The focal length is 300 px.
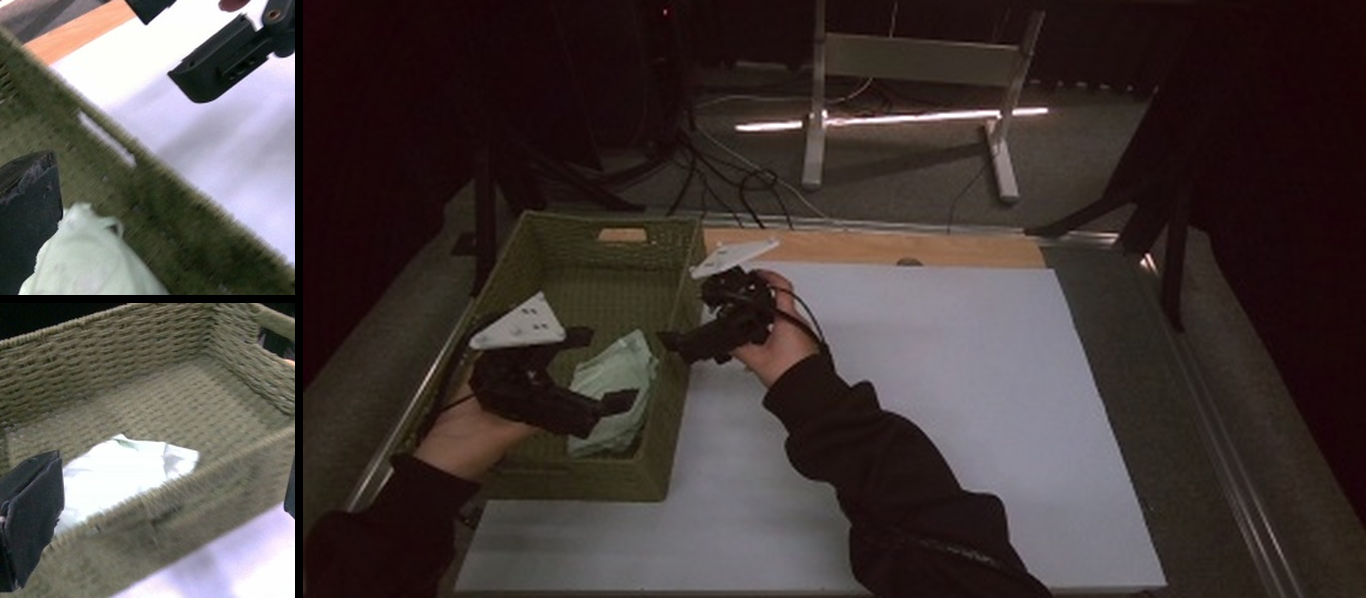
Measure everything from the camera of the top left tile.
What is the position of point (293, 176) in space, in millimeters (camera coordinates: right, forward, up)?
(154, 300, -30)

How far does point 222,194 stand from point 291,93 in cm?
17.6

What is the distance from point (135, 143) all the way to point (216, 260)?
0.104m

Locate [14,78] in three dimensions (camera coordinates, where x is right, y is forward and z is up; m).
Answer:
(-0.148, 0.352, 0.077)

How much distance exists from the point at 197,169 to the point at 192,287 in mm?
118

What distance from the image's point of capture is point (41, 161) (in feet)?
0.265

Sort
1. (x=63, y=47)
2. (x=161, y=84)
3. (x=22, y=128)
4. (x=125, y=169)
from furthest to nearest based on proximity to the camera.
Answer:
(x=63, y=47) → (x=161, y=84) → (x=22, y=128) → (x=125, y=169)

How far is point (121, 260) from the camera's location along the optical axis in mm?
236

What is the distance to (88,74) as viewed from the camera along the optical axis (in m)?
0.414

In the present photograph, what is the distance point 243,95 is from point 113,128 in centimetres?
23.1

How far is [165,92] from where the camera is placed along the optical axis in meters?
0.384

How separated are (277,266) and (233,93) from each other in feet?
0.885

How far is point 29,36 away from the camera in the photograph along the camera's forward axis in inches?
61.60

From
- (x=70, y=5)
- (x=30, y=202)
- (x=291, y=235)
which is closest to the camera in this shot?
(x=30, y=202)

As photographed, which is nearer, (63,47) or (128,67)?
(128,67)

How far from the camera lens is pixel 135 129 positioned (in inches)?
13.85

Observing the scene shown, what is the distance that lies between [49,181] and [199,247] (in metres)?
0.167

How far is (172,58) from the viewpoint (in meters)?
0.424

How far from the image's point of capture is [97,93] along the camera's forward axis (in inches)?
15.41

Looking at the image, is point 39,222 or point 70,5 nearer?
point 39,222

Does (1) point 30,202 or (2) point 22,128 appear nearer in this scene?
(1) point 30,202

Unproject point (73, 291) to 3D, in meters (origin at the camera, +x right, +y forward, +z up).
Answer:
(-0.054, 0.225, -0.107)

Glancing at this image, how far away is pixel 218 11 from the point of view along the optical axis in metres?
0.487
